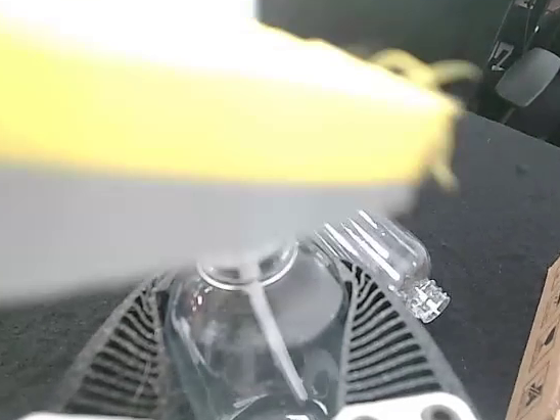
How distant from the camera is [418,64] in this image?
777mm

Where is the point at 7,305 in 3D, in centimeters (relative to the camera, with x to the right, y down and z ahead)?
(-13.5, 4.7, 23.2)

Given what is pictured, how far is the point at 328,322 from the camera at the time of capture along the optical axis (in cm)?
10.6

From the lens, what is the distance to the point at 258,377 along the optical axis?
0.349 ft

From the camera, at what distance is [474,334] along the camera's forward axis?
0.252 m

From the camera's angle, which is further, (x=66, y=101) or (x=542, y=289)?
(x=542, y=289)

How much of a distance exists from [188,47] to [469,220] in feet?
0.946

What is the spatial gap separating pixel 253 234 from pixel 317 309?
0.076ft

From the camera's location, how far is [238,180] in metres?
0.098

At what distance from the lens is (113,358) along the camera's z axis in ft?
0.294

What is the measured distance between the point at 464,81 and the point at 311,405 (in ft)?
2.463

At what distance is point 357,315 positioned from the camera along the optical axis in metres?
0.106

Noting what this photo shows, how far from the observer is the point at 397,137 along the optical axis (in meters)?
0.108

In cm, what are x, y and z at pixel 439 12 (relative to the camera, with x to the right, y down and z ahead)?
(24.5, -30.3, 71.3)

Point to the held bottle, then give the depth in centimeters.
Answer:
[252, 357], 10.5 centimeters

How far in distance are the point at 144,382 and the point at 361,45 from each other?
81.4cm

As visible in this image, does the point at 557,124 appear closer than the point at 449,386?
No

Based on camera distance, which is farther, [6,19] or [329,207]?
[329,207]
